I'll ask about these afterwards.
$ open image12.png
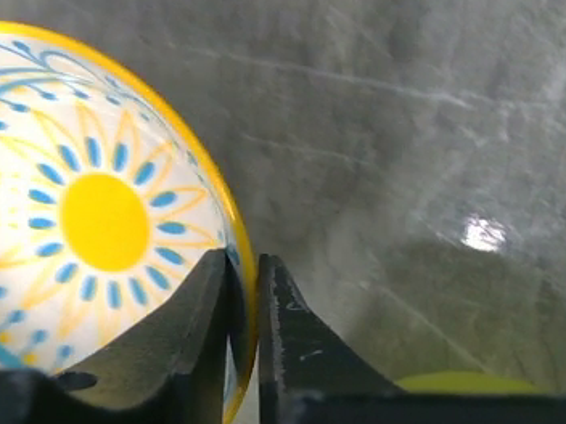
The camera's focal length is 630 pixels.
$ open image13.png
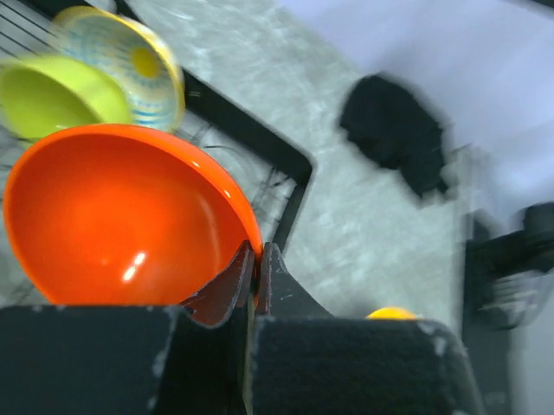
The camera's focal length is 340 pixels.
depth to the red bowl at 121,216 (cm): 17
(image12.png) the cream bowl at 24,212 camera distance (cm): 19
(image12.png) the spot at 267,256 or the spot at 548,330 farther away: spot at 548,330
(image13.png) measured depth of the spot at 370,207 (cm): 50
